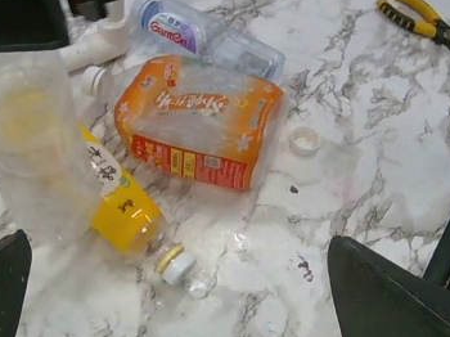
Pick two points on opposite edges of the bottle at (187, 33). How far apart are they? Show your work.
Physical size ≈ 18.1 cm
Edges: (133, 9), (280, 75)
Apparent size = sqrt((280 - 133)^2 + (75 - 9)^2) = 161 px
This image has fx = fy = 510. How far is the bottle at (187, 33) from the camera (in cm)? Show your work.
Depth = focal length * physical size / apparent size = 510 * 18.1 / 161 = 57.3 cm
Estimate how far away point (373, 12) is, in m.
0.655
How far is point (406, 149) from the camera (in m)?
0.532
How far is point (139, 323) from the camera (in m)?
0.408
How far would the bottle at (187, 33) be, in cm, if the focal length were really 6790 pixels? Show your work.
Depth = focal length * physical size / apparent size = 6790 * 18.1 / 161 = 763.3 cm
